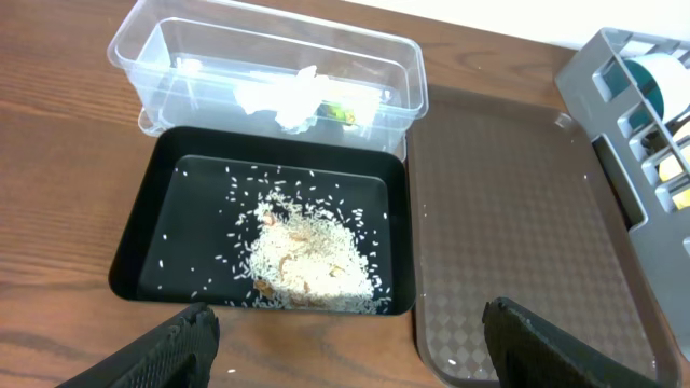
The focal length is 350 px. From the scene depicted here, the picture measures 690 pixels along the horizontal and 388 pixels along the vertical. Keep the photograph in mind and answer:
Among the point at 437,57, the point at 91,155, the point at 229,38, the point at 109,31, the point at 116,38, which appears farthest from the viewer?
the point at 437,57

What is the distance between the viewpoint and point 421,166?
463 millimetres

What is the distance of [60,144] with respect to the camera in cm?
38.4

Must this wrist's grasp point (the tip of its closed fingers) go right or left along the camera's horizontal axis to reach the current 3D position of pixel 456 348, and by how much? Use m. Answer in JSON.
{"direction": "right", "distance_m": 0.112}

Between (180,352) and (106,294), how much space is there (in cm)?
30.7

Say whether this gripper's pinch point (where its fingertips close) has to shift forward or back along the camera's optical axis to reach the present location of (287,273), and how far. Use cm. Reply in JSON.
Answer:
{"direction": "forward", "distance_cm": 25.8}

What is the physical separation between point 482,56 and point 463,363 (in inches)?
19.91

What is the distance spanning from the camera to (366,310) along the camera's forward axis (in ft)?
1.164

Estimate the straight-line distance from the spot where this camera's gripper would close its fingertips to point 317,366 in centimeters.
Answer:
26.2

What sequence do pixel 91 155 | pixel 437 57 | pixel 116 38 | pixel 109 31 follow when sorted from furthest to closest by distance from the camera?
pixel 437 57
pixel 109 31
pixel 91 155
pixel 116 38

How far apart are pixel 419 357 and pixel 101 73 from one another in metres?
0.507

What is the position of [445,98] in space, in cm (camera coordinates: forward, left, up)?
(53.4, -15.0, 14.7)

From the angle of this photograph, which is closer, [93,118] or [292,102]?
[292,102]

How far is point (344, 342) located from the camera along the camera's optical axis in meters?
0.339

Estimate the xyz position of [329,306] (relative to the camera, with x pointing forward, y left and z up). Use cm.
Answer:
(34.4, 1.8, -11.0)

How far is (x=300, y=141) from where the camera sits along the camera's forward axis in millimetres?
398

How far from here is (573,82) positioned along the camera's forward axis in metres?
0.583

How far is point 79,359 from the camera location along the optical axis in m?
0.291

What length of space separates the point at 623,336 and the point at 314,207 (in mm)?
383

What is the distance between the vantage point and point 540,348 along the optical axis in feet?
0.225

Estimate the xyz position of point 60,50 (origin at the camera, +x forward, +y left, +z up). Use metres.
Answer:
(0.449, 0.372, 0.188)

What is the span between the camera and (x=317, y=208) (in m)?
0.402

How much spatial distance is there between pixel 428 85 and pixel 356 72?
0.437 ft

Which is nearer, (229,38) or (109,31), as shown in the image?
(229,38)

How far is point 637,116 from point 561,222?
186mm

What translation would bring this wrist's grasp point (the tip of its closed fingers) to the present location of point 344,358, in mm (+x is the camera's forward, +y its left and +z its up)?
(236, 2, -122)

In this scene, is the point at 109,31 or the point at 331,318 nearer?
the point at 331,318
